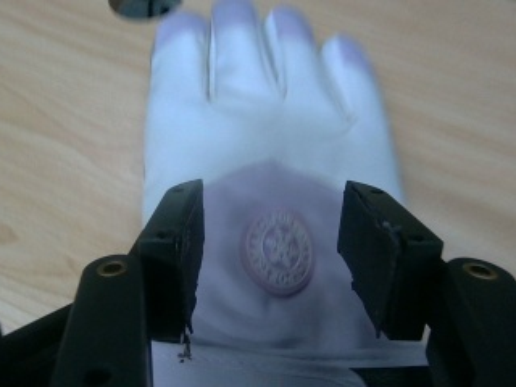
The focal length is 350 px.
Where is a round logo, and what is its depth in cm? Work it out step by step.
Location: (270, 271)
Opposite edges: (272, 292), (286, 213)
Span in the image = sqrt((286 - 272)^2 + (292 - 213)^2) = 80 px
Physical span: about 2.4 cm
Distance = focal length * physical span / span in the image = 350 * 2.4 / 80 = 10.5 cm
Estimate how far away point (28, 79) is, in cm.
19.8
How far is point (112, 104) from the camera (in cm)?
18.9
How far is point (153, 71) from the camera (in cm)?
16.6
